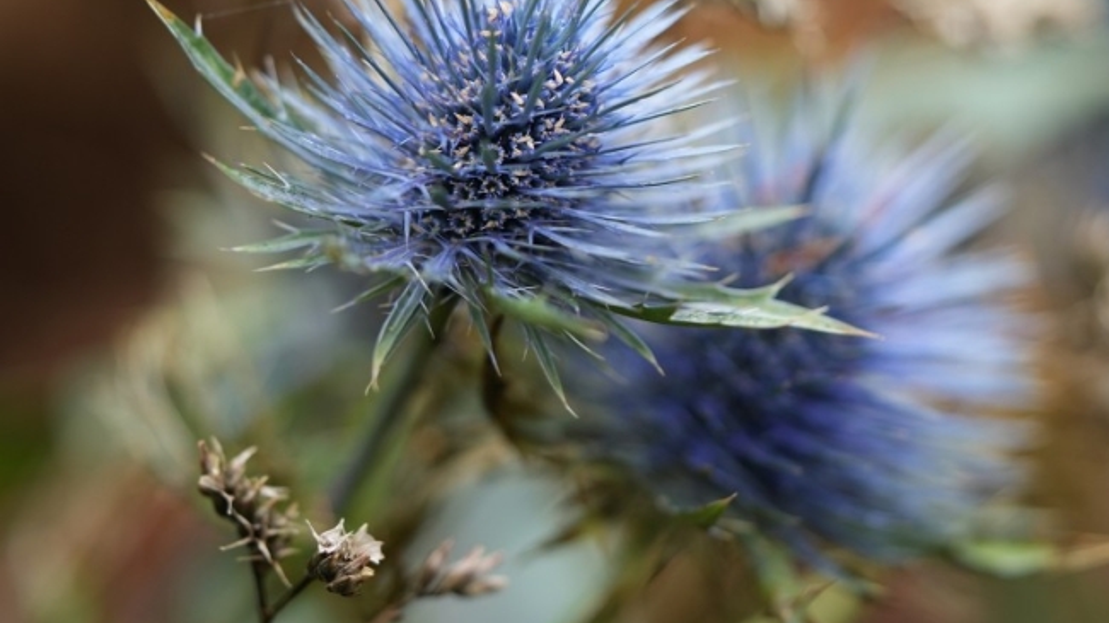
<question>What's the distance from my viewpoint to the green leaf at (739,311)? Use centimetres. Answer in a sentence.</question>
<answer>It's 10.5 cm away.</answer>
